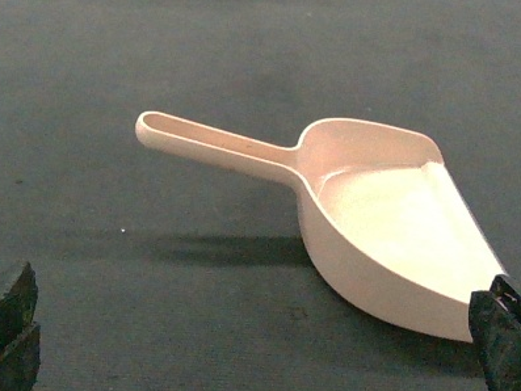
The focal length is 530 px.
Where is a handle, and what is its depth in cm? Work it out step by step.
Location: (163, 133)
Edge pixels: (135, 124), (291, 168)
Size in pixels = sqrt((291 - 135)^2 + (168 - 124)^2) = 162 px
True size ≈ 11.3 cm
Distance from the camera = focal length * true size / size in pixels = 530 * 11.3 / 162 = 37.0 cm
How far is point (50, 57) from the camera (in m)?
0.740
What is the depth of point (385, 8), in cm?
104.0
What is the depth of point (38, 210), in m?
0.432
